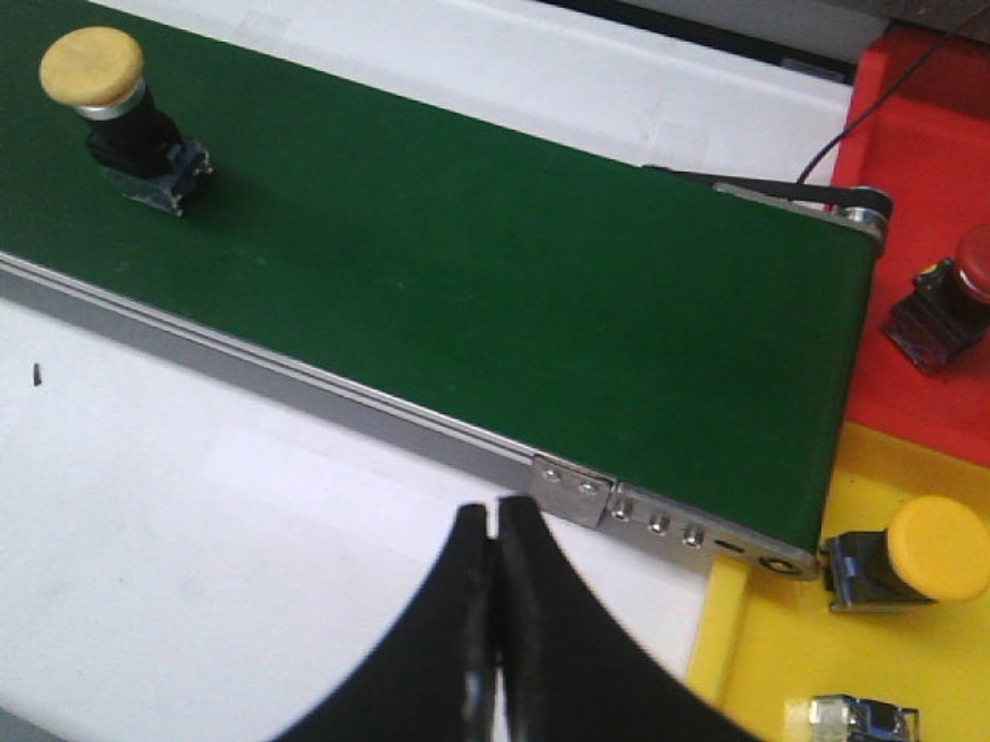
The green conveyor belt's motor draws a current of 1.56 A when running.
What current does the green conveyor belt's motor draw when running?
The conveyor belt's motor draws 1.56 A when running.

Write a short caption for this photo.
A push button rests on a green conveyor belt beside red and yellow trays holding more parts.

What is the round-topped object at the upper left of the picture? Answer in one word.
Button

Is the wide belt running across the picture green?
Yes, the wide belt is green.

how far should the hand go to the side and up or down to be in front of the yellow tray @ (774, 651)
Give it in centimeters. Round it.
12 cm to the right and 16 cm down

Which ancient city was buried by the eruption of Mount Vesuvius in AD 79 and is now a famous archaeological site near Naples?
The city was Pompeii.

